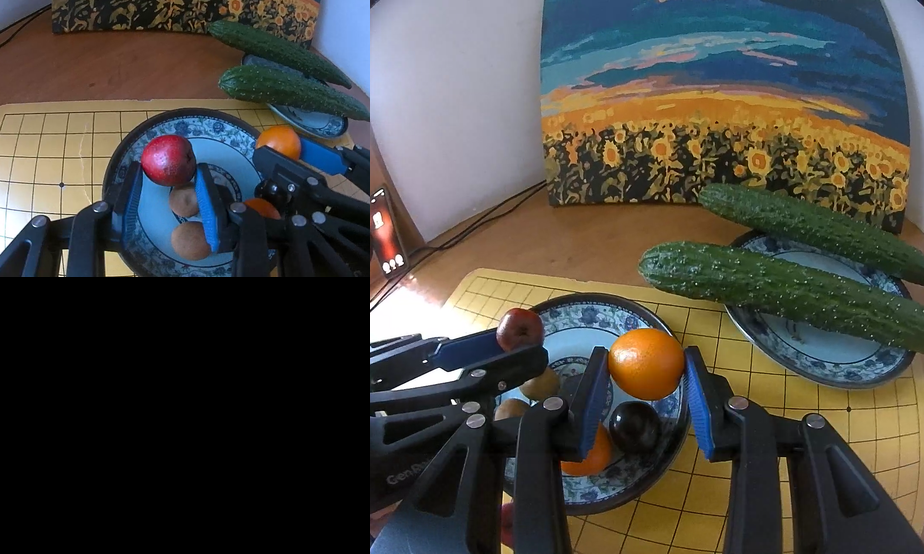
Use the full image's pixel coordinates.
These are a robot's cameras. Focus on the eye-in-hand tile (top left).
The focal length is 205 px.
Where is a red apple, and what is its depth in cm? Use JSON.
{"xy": [168, 159], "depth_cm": 10.5}
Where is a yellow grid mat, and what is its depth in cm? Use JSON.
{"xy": [41, 154], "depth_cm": 14.0}
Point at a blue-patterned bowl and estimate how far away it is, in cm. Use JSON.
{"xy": [209, 127], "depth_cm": 17.5}
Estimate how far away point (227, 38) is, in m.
0.236
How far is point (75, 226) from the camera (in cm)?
6.3
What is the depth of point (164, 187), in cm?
14.0
